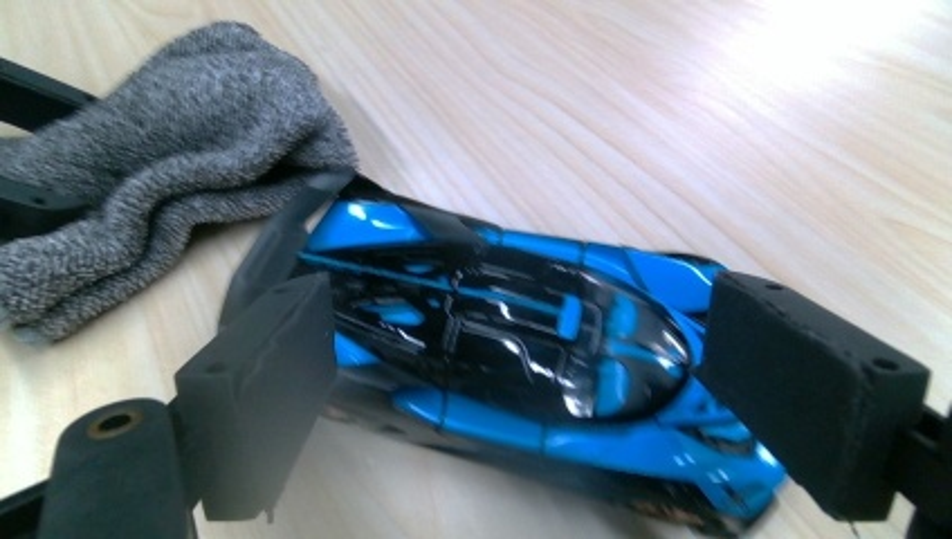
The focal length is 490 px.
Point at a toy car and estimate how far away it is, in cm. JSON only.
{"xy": [519, 335], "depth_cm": 11.6}
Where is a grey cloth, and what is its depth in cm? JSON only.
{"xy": [169, 151], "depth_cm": 16.8}
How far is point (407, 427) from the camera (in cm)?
12.3
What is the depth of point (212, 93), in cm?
16.6
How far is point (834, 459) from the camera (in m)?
0.066
